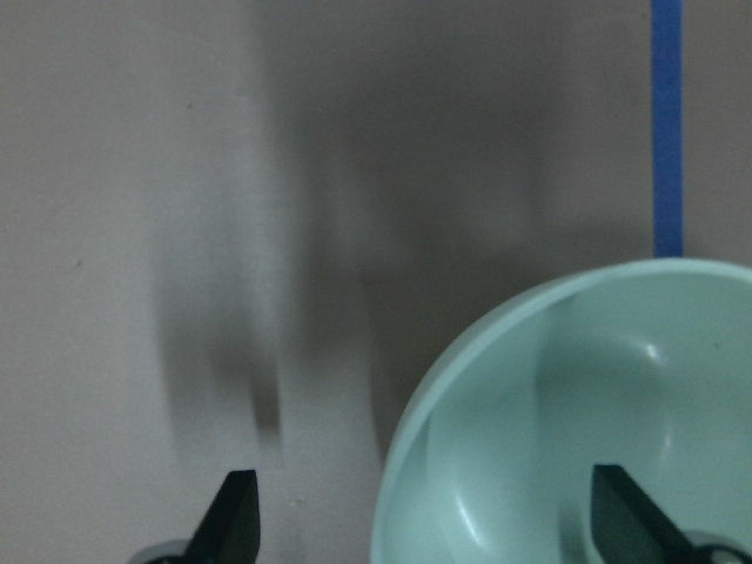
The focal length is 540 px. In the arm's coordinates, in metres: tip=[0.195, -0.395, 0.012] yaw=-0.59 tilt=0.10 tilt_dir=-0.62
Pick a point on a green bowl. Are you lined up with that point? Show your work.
Green bowl: pixel (615, 364)
Where the gripper would land: (421, 479)
Error right in the picture ≈ 0.065 m
Error up in the picture ≈ 0.029 m
Picture right, in the arm's axes = (cos(yaw), sin(yaw)) = (cos(-0.59), sin(-0.59)) = (0.831, -0.556)
Picture up, in the arm's axes = (-sin(yaw), cos(yaw)) = (0.556, 0.831)
Move = error right * picture right + error up * picture up = 0.065 * (0.831, -0.556) + 0.029 * (0.556, 0.831) = (0.070, -0.012) m
Target = tip + move = (0.195, -0.395) + (0.070, -0.012) = (0.265, -0.407) m
Length of the move = sqrt(0.070^2 + (-0.012)^2) = 0.071 m
Lined up (within 0.02 m)? 0.071 >= 0.02, so no
